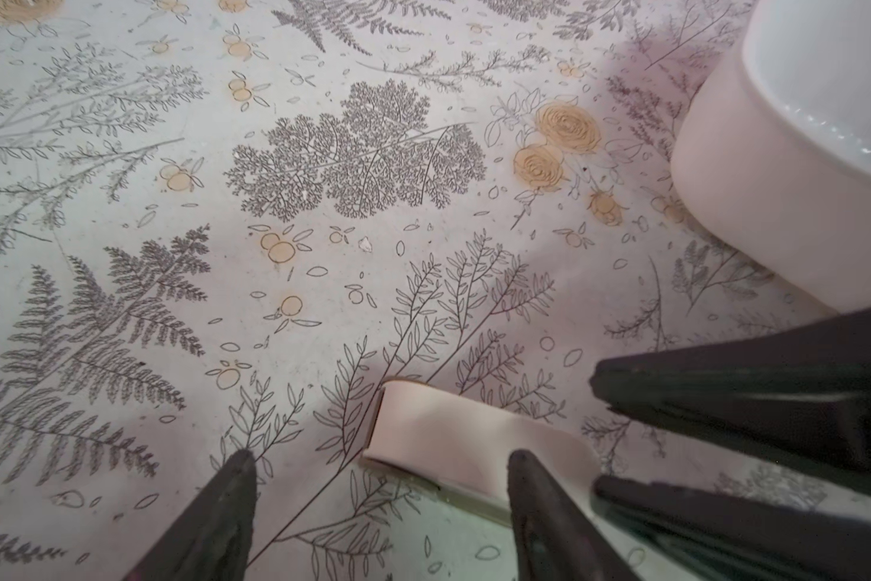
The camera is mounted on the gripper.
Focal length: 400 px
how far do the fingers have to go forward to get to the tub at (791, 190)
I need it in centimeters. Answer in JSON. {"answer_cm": 9.2}
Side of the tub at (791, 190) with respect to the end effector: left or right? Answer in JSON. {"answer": "right"}
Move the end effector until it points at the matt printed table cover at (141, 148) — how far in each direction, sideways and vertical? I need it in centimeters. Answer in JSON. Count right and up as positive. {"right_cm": -11.6, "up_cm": 4.0}
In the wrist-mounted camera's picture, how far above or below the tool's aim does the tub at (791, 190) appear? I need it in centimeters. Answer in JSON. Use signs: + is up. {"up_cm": 3.2}
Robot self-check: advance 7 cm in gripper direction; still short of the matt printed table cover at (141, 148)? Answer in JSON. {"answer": true}
